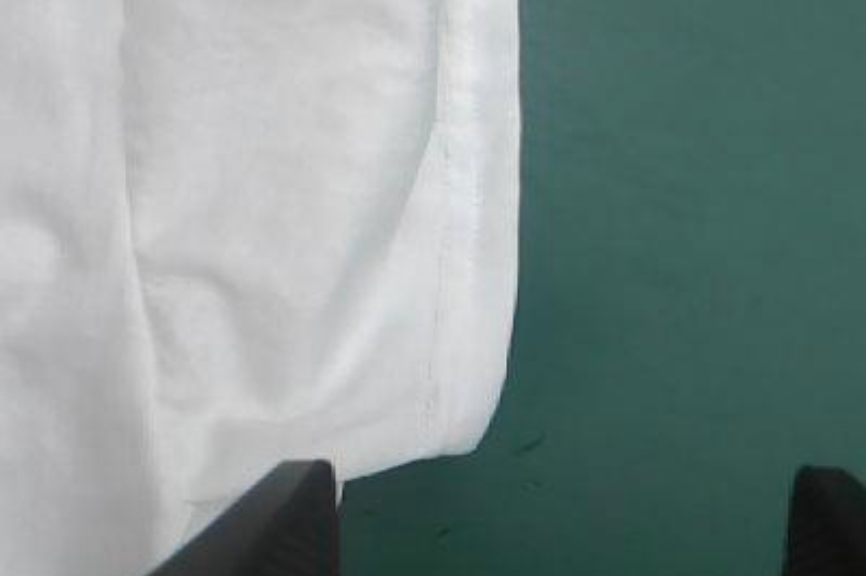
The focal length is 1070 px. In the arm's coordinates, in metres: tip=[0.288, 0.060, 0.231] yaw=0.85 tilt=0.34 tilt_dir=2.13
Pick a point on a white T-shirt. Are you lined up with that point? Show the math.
White T-shirt: at (191, 109)
Where the gripper would land: (496, 364)
Gap right in the image ~ -0.072 m
Gap up in the image ~ 0.061 m
Image right, in the arm's axes = (cos(yaw), sin(yaw)) = (cos(0.85), sin(0.85)) = (0.660, 0.751)
Image up, in the arm's axes = (-sin(yaw), cos(yaw)) = (-0.751, 0.660)
Move = gap right * image right + gap up * image up = -0.072 * (0.660, 0.751) + 0.061 * (-0.751, 0.660) = (-0.093, -0.014) m
Goal = tip + move = (0.288, 0.060) + (-0.093, -0.014) = (0.195, 0.046) m
Length of the move = sqrt((-0.093)**2 + (-0.014)**2) = 0.094 m
Lined up (within 0.02 m)? 0.094 >= 0.02, so no
